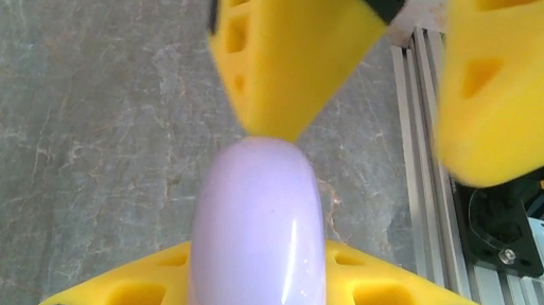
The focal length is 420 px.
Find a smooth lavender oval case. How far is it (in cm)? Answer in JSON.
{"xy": [256, 300], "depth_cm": 5.2}
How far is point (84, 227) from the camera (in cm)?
34.5
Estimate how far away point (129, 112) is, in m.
0.45
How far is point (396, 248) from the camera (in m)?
0.38
